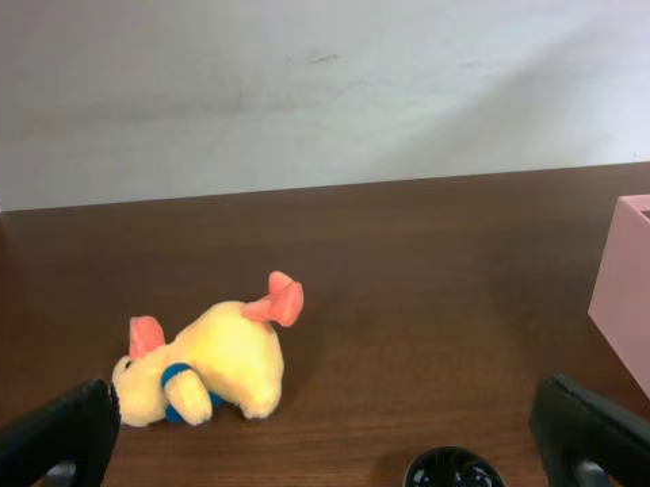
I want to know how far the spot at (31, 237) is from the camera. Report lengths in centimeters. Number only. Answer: 58.6
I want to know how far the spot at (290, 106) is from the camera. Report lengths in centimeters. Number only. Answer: 57.4
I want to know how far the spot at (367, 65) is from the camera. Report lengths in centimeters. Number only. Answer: 54.4
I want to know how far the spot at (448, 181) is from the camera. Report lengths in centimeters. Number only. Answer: 60.0
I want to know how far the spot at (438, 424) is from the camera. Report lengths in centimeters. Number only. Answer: 27.8
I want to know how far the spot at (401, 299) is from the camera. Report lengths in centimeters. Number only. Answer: 39.1
